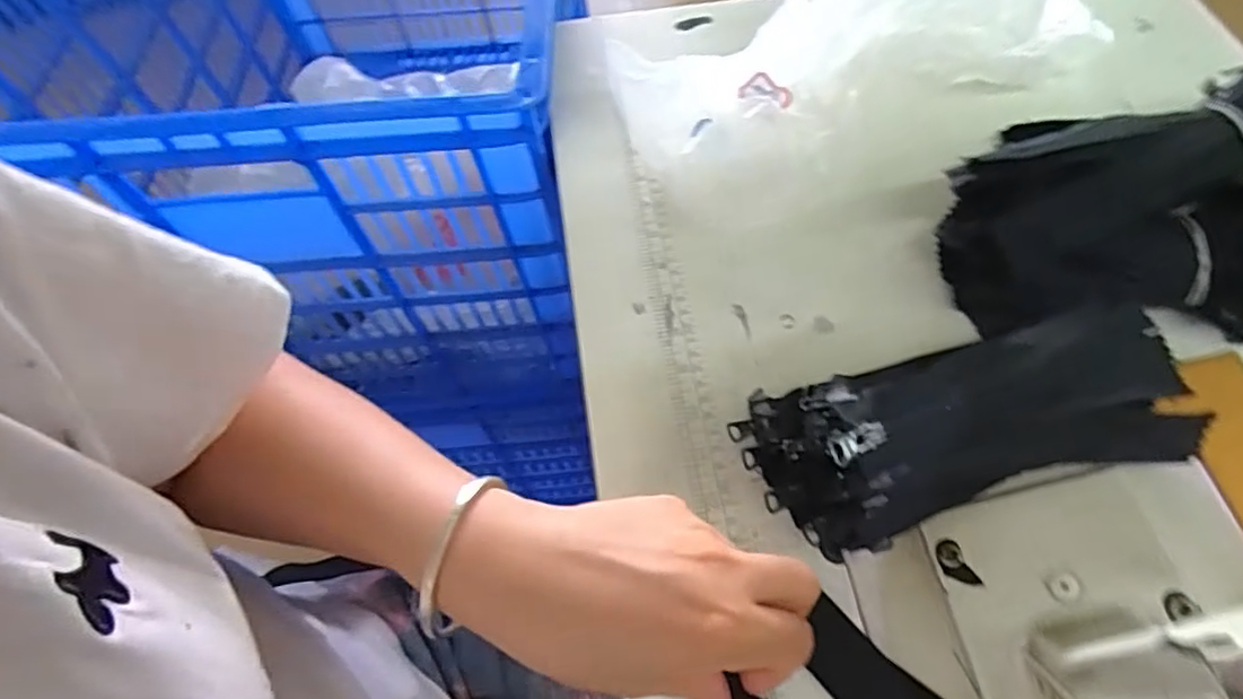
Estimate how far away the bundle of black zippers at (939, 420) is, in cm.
33.2
